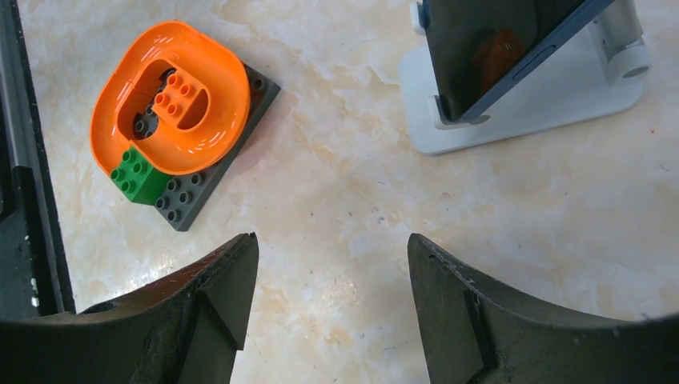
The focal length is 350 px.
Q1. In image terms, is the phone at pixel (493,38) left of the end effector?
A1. No

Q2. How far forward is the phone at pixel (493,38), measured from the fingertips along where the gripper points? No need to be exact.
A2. 4 centimeters

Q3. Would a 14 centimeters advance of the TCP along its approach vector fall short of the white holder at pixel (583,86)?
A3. No

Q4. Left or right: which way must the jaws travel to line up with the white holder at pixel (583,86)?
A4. Right

